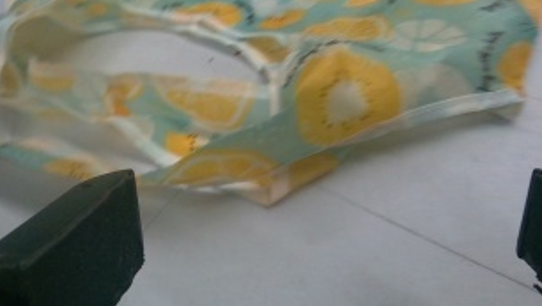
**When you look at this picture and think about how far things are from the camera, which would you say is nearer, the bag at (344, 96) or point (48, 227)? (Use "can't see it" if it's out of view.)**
Point (48, 227)

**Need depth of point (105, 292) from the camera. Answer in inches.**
Approximately 3.0 inches

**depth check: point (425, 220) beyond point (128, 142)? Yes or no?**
No

